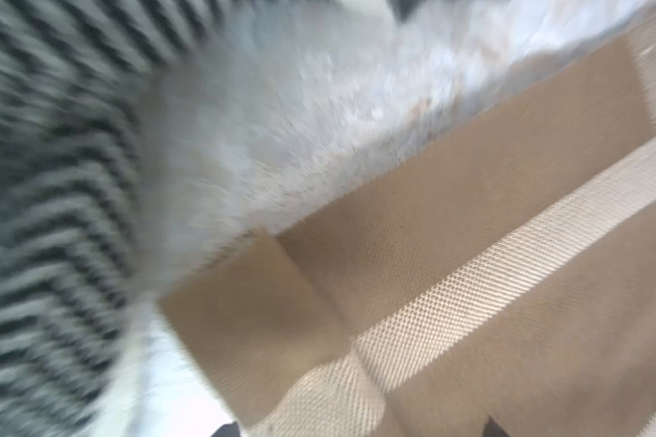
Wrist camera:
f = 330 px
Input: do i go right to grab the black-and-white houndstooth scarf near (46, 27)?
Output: no
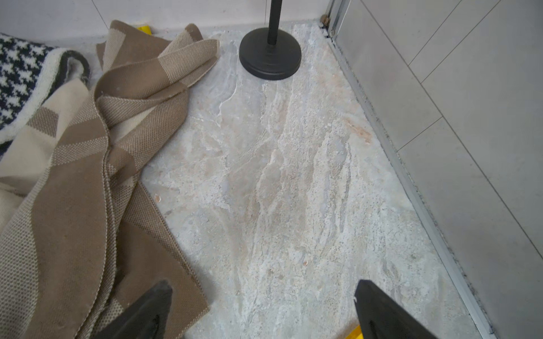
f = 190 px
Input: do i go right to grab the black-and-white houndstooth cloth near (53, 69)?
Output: no
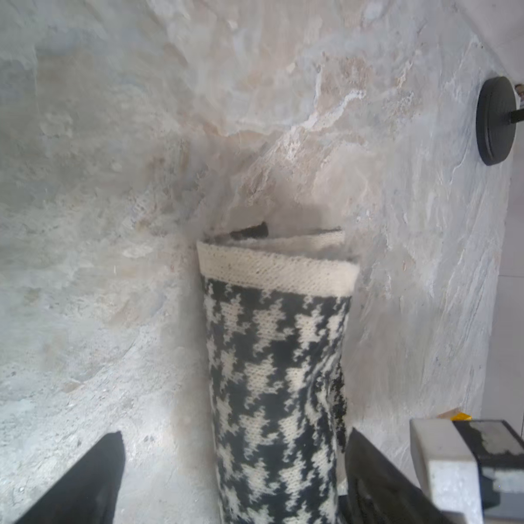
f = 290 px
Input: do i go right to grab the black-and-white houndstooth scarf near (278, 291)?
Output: yes
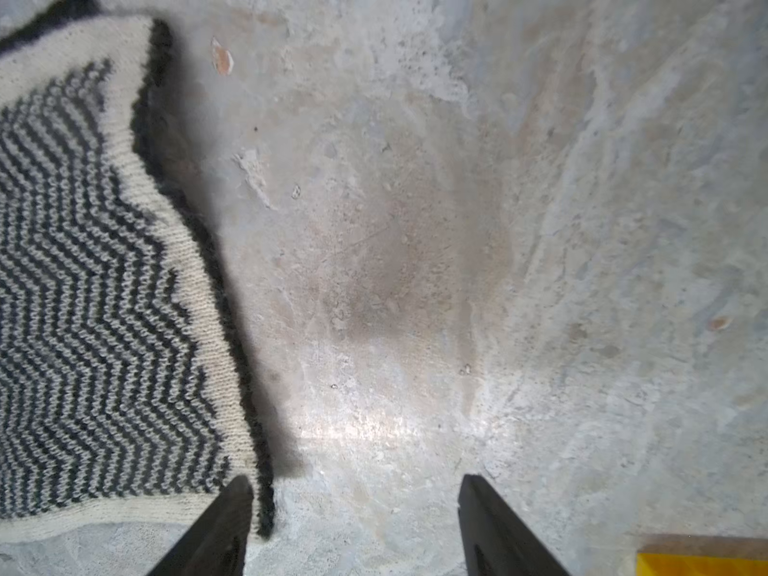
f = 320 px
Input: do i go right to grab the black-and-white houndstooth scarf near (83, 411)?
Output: no
